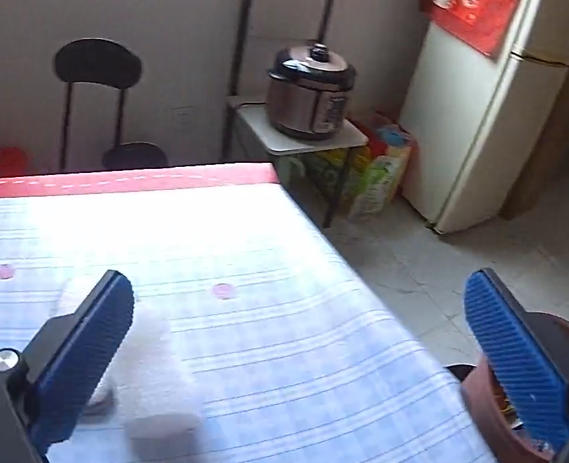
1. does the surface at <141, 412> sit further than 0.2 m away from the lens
Yes.
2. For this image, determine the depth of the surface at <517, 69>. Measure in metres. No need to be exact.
1.21 m.
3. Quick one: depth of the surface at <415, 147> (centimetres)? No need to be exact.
175 cm.
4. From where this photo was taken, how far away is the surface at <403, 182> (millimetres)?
1866 mm.
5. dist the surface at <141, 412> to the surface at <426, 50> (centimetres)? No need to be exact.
169 cm.
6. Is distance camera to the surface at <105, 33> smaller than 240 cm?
Yes.
